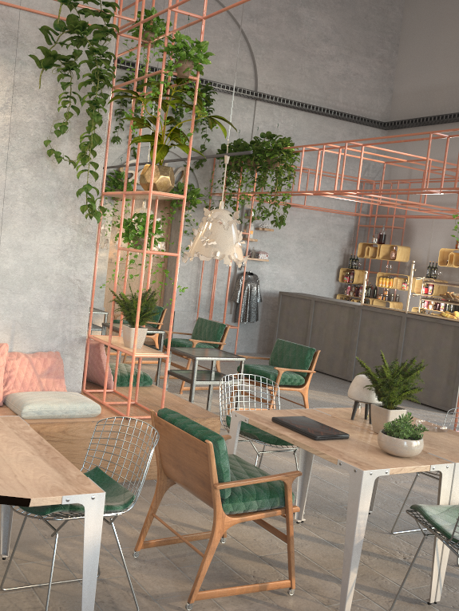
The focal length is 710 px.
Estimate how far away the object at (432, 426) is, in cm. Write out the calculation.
Edges: (414, 419), (447, 428)
Physical size ≈ 23.1 cm
Size in pixels = √((447 − 414)² + (428 − 419)²) = 34 px
Depth = focal length × physical size ÷ size in pixels = 710 × 23.1 ÷ 34 = 482.4 cm
